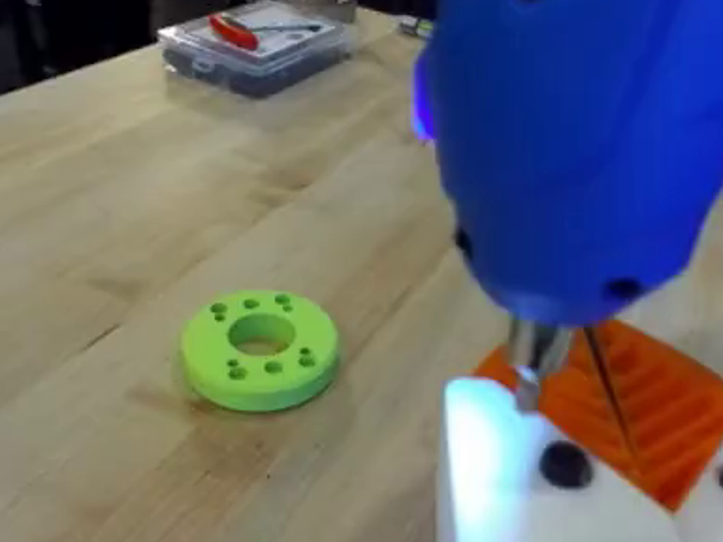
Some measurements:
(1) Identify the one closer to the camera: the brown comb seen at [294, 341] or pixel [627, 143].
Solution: not in frame
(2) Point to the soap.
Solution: no soap in this image
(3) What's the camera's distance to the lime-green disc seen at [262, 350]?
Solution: 412mm
